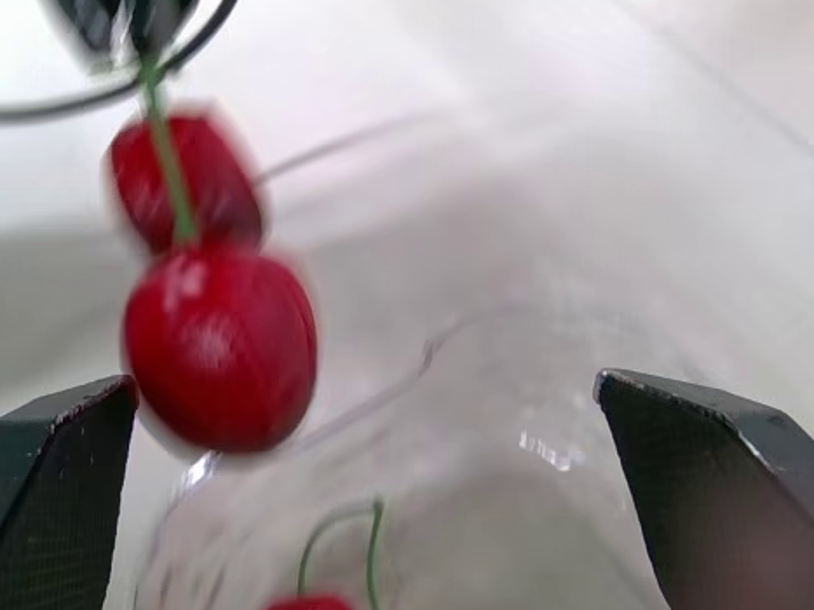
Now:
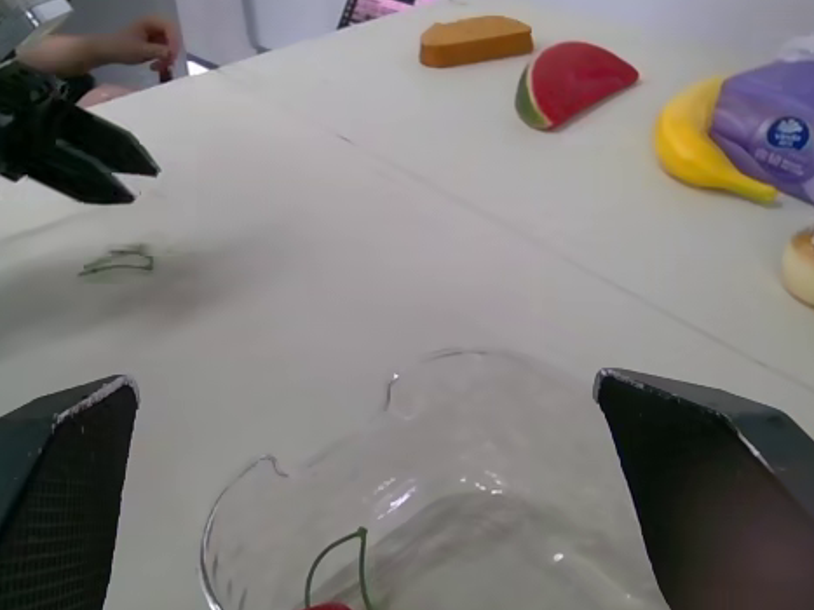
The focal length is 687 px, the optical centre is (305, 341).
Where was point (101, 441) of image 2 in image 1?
on the gripper
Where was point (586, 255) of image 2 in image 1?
[763, 86]
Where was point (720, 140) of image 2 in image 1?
out of view
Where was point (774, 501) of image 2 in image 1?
on the gripper
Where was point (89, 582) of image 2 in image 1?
on the gripper
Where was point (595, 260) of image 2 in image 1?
[774, 96]
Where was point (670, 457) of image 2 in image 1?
on the gripper
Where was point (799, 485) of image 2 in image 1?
on the gripper
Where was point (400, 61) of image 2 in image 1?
out of view
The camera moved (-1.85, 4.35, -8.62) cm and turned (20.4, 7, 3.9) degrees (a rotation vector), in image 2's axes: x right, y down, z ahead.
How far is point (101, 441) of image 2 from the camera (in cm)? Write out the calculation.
Match in image 1: it moves with the camera, so can't triangulate
Depth ≈ 8.7 cm
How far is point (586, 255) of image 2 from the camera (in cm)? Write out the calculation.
Match in image 1: (763, 86)
Lens distortion: too large to triangulate
Depth ≈ 42.4 cm
